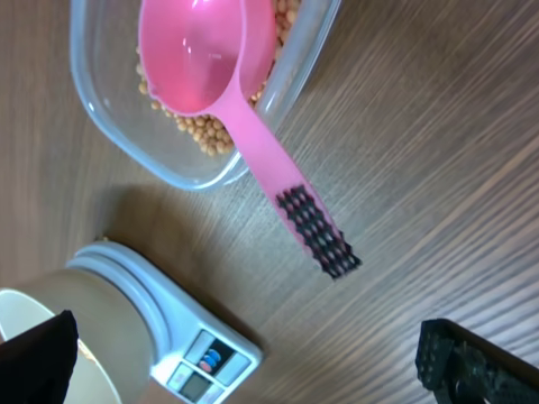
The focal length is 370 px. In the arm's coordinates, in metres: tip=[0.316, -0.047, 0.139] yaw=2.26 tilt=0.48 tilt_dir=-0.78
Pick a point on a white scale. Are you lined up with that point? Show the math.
White scale: at (208, 358)
Where the gripper would land: (327, 225)
Offset right in the picture ≈ -0.122 m
Offset up in the picture ≈ -0.227 m
Picture right, in the arm's axes = (cos(yaw), sin(yaw)) = (cos(2.26), sin(2.26)) = (-0.636, 0.772)
Picture up, in the arm's axes = (-sin(yaw), cos(yaw)) = (-0.772, -0.636)
Move = offset right * picture right + offset up * picture up = -0.122 * (-0.636, 0.772) + (-0.227) * (-0.772, -0.636) = (0.253, 0.050) m
Goal = tip + move = (0.316, -0.047) + (0.253, 0.050) = (0.569, 0.003) m
Distance to move = sqrt(0.253^2 + 0.050^2) = 0.258 m
Lined up (within 0.02 m)? 0.258 >= 0.02, so no
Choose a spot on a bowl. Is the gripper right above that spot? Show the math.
Bowl: at (143, 132)
Where the gripper would land: (327, 225)
Offset right in the picture ≈ -0.119 m
Offset up in the picture ≈ 0.014 m
Picture right, in the arm's axes = (cos(yaw), sin(yaw)) = (cos(2.26), sin(2.26)) = (-0.636, 0.772)
Picture up, in the arm's axes = (-sin(yaw), cos(yaw)) = (-0.772, -0.636)
Move = offset right * picture right + offset up * picture up = -0.119 * (-0.636, 0.772) + 0.014 * (-0.772, -0.636) = (0.065, -0.101) m
Goal = tip + move = (0.316, -0.047) + (0.065, -0.101) = (0.381, -0.148) m
Distance to move = sqrt(0.065^2 + (-0.101)^2) = 0.120 m
Lined up (within 0.02 m)? 0.120 >= 0.02, so no
